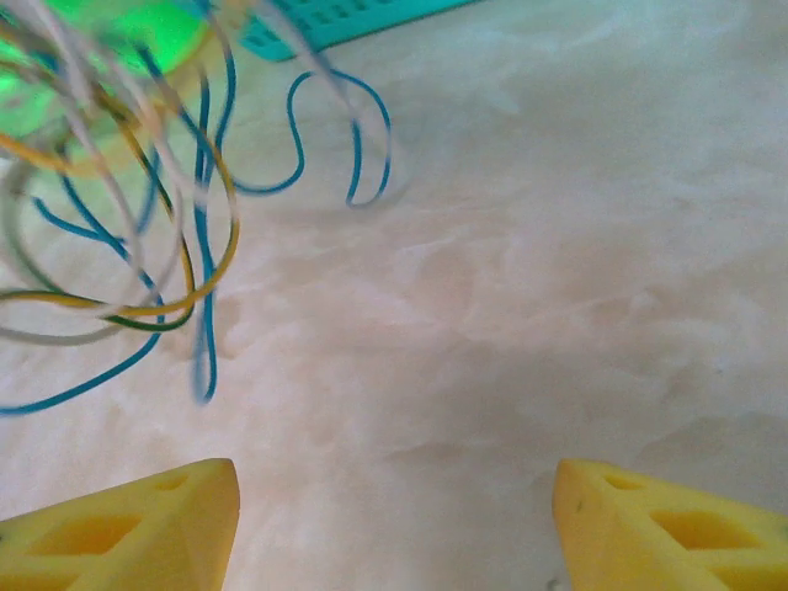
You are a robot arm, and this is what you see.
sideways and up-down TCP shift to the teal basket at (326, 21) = Left 30 mm and up 91 mm.
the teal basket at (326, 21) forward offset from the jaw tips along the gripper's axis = 180 mm.
